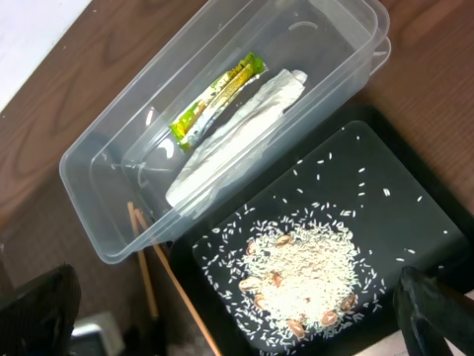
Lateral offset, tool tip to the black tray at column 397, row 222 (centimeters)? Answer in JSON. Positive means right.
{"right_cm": 15.8}

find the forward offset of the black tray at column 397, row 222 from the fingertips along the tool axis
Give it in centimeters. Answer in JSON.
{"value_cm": 19.2}

